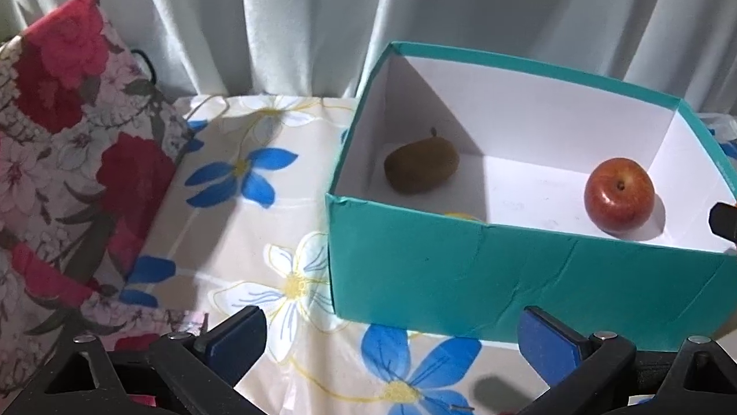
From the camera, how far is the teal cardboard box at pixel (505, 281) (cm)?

The camera is 22.8 cm from the teal cardboard box at pixel (505, 281).

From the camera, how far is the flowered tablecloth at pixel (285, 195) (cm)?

The camera is 36.5 cm from the flowered tablecloth at pixel (285, 195).

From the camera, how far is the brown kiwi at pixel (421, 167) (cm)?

The camera is 35.9 cm from the brown kiwi at pixel (421, 167).

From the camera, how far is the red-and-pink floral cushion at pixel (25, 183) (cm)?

The camera is 22.4 cm from the red-and-pink floral cushion at pixel (25, 183).

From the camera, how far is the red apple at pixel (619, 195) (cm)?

The camera is 32.3 cm from the red apple at pixel (619, 195).

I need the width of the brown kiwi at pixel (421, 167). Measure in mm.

Approximately 44 mm.

